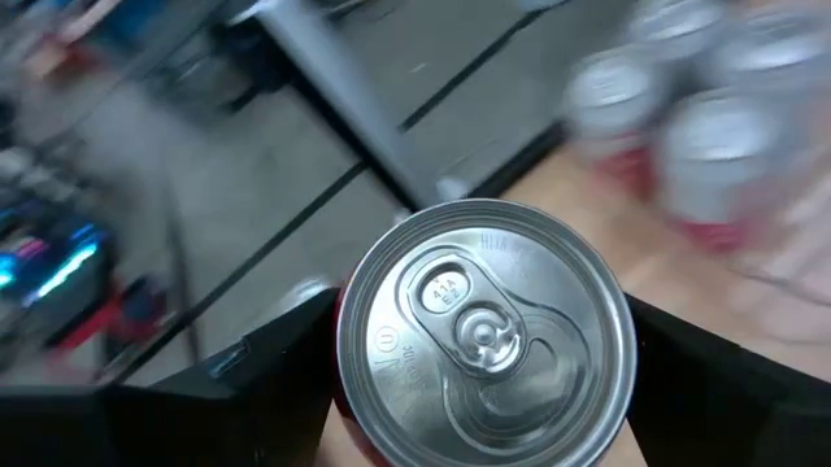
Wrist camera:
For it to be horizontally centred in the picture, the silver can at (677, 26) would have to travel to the left.
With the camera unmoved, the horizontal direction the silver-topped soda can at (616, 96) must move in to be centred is left.
